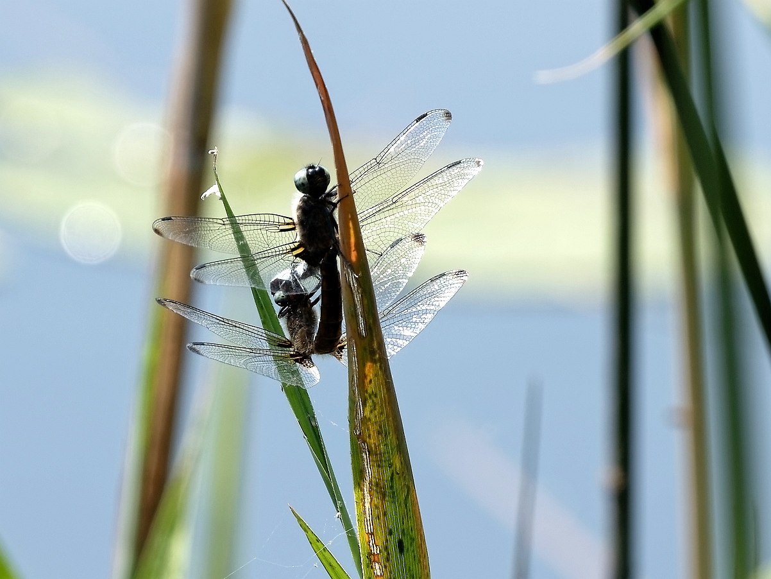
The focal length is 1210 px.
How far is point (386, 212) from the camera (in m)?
0.277
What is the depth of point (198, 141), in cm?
31.8
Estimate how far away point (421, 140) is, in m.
0.279
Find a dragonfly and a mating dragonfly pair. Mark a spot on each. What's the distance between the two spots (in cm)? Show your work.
Dragonfly: at (370, 199), depth: about 28.2 cm
Mating dragonfly pair: at (317, 258), depth: about 26.0 cm
Offset in the image plane: about 1.8 cm
Depth offset = 28.2 - 26.0 = 2.2 cm
Straight-line distance = sqrt(offset in the image plane^2 + depth offset^2) = sqrt(1.8^2 + 2.2^2) = 2.8 cm
